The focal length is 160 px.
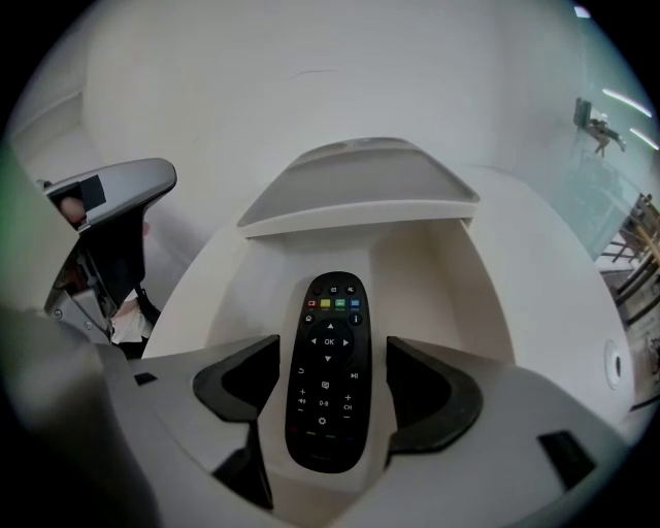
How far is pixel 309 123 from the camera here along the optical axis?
31.1 cm

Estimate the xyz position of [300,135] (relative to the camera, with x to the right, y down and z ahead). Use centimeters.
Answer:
(-8.0, -33.4, 33.9)

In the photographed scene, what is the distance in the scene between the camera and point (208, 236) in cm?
75.1

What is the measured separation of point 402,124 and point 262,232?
0.41 m

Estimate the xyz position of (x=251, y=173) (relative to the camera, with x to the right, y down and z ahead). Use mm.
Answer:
(-265, -295, 442)

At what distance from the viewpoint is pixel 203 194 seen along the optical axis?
20.61 inches

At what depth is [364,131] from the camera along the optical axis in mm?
309

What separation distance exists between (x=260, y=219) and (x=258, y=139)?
16.97 inches

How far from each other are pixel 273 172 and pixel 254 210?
0.41 meters

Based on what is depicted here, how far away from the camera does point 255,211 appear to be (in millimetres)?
121

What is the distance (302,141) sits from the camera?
0.35 meters

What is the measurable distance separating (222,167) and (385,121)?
20.73 inches

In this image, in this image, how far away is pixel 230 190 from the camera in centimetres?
49.9

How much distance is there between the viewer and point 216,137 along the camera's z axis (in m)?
0.34

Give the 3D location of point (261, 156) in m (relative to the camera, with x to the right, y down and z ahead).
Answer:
(-0.210, -0.321, 0.392)

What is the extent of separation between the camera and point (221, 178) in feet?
1.52
